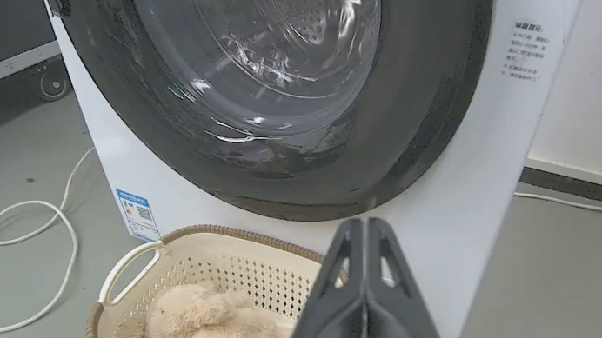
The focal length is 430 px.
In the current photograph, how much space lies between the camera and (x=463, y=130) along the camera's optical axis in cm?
40.5

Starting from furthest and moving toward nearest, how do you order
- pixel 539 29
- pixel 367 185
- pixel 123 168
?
pixel 123 168
pixel 367 185
pixel 539 29

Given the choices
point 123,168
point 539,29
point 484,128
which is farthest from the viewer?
point 123,168

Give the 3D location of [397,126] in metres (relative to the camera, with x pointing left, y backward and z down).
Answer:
(-0.089, -0.394, -0.040)

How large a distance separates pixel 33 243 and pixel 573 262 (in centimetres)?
103.6

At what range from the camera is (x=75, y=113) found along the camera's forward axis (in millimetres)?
1308

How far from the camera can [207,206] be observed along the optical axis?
2.170 ft

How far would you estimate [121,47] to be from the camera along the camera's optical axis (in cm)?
54.0

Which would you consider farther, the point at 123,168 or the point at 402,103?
the point at 123,168

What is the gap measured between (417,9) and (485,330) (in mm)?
539

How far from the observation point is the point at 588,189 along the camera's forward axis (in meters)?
0.892

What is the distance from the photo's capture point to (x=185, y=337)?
55.5 cm

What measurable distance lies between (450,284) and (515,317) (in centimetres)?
25.0

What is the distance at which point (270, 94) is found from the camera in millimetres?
542

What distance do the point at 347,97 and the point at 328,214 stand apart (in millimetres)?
132

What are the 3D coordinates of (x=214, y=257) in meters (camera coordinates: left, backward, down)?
(0.132, -0.665, 0.136)

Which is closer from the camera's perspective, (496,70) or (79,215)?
(496,70)

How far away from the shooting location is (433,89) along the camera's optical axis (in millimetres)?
356

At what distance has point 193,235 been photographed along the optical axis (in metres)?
0.645

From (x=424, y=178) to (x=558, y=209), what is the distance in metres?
0.616

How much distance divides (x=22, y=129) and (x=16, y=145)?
88 millimetres

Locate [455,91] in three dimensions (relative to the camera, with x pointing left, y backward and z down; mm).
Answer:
(-125, -343, -64)

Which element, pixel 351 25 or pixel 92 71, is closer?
pixel 351 25
